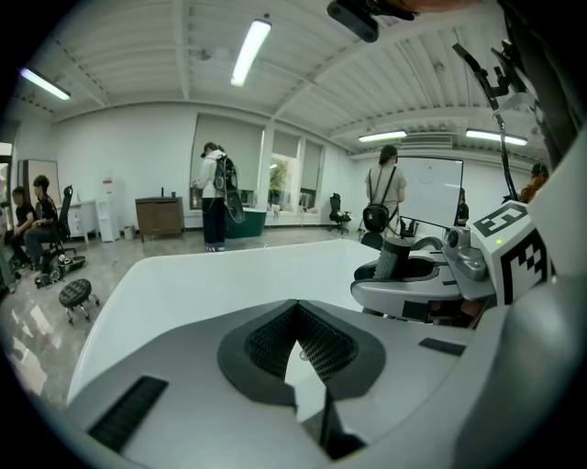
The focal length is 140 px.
point x=338, y=145 camera range: 3.9 meters
nearer of point x=321, y=191 and point x=187, y=132: point x=187, y=132
straight-line distance point x=187, y=132 to point x=258, y=220: 2.4 meters
camera proximity point x=316, y=132 vs point x=343, y=240: point x=343, y=240
